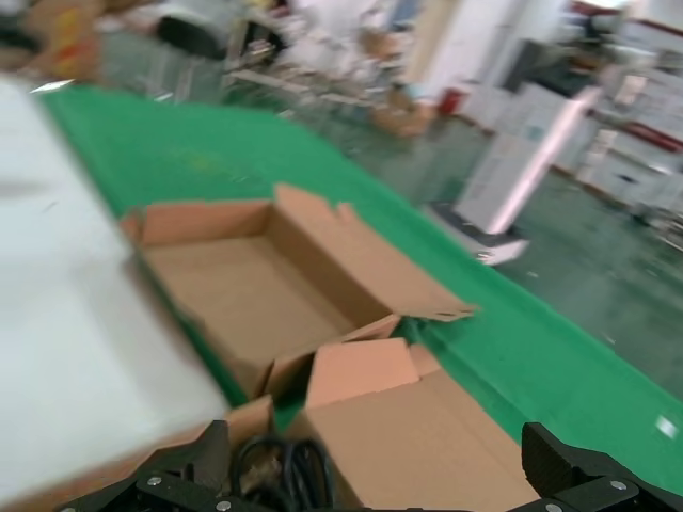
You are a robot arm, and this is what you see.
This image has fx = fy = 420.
Which is closer: the point at (168,74), the point at (208,79)?
a) the point at (208,79)
b) the point at (168,74)
Answer: b
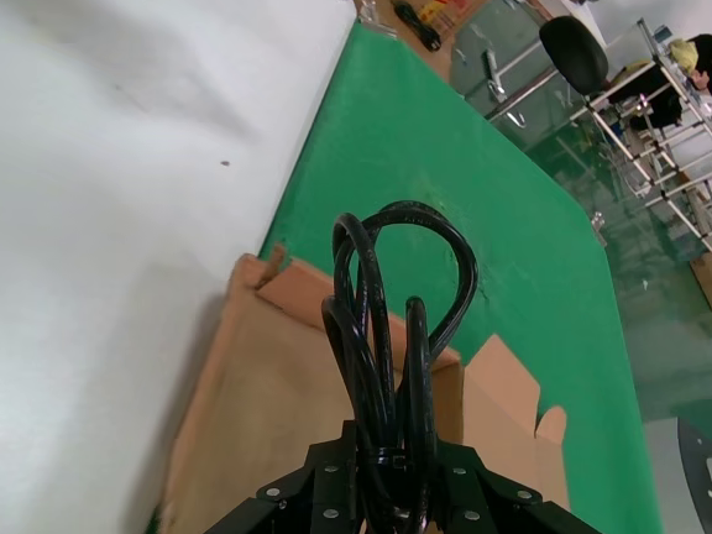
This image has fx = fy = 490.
Which is closer: the point at (325,43), the point at (313,296)?
a) the point at (313,296)
b) the point at (325,43)
Answer: a
